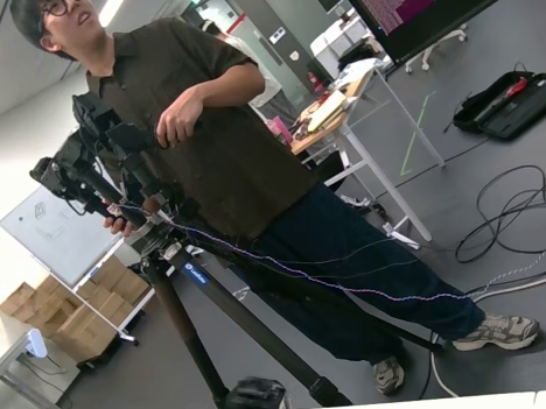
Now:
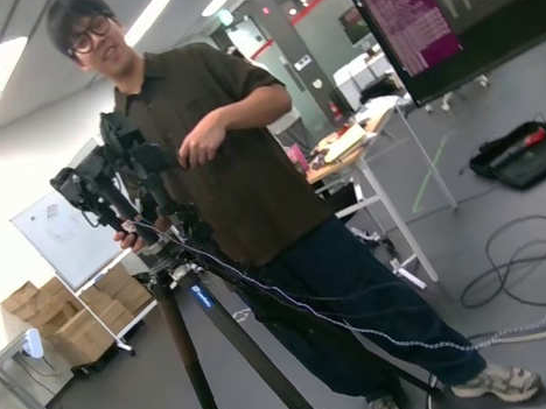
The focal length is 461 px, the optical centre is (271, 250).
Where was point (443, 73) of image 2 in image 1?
[420, 29]
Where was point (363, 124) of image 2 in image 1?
[343, 89]
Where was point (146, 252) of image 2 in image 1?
[136, 235]
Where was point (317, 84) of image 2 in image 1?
[294, 56]
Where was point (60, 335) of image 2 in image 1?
[61, 332]
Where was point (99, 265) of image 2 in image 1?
[93, 259]
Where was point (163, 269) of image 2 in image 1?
[154, 250]
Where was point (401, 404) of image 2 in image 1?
[405, 364]
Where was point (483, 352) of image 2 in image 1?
[481, 304]
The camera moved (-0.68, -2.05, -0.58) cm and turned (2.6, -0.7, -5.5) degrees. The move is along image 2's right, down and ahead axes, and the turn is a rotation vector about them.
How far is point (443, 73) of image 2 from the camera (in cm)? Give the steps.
Same point in image 1: (420, 29)
Lens distortion: small
Corrected for the turn = (420, 29) rotated by (-2.6, 0.7, 5.5) degrees = (442, 68)
Shift in y = 68 − 73 = -5 px, too small to triangulate
Depth by eye ≈ 174.5 cm
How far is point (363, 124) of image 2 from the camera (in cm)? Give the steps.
Same point in image 1: (343, 89)
Lens distortion: small
Corrected for the turn = (343, 89) rotated by (-2.6, 0.7, 5.5) degrees = (362, 120)
Shift in y = 120 − 124 = -4 px, too small to triangulate
Depth by eye ≈ 222.0 cm
